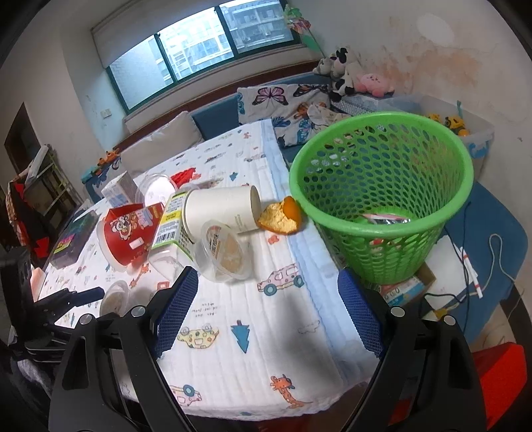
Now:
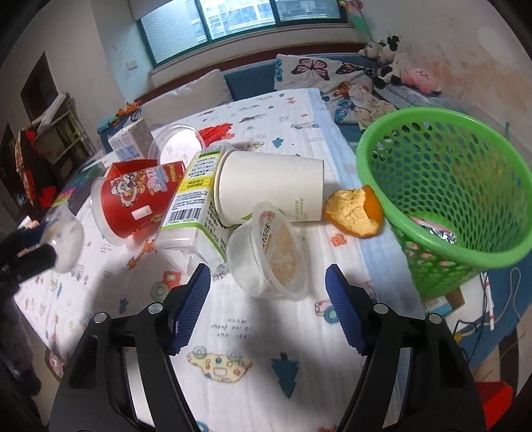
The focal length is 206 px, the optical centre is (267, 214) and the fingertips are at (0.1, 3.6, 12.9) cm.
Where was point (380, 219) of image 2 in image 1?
[299, 218]
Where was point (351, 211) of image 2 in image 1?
[282, 218]
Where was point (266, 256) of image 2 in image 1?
[217, 255]
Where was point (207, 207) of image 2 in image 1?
[180, 230]
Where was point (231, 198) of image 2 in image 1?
[195, 222]
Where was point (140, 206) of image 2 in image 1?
[135, 238]
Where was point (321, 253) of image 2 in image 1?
[260, 250]
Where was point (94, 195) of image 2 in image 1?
[99, 234]
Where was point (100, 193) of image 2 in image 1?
[104, 232]
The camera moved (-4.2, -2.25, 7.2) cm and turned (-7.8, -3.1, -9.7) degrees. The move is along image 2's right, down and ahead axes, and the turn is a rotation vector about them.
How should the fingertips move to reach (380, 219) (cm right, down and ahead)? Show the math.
Same point in image 1: (299, 218)
Lens distortion: too large to triangulate
Depth by eye ≈ 14.2 cm
Right of the camera ≈ 8.7 cm
Down from the camera ≈ 0.4 cm
Offset = (right, down, depth) − fingertips = (8.7, 0.4, 14.2) − (0.1, 3.6, 12.9) = (8.6, -3.2, 1.3) cm
Would closing now pinch that exact spot? no
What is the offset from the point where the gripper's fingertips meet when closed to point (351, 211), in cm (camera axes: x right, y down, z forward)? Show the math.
Same point in image 1: (282, 218)
Lens distortion: too large to triangulate
Depth by eye ≈ 15.4 cm
Right of the camera ≈ 6.7 cm
Down from the camera ≈ -0.2 cm
Offset = (right, down, depth) − fingertips = (6.7, -0.2, 15.4) − (0.1, 3.6, 12.9) = (6.6, -3.8, 2.5) cm
Would closing now pinch that exact spot? no
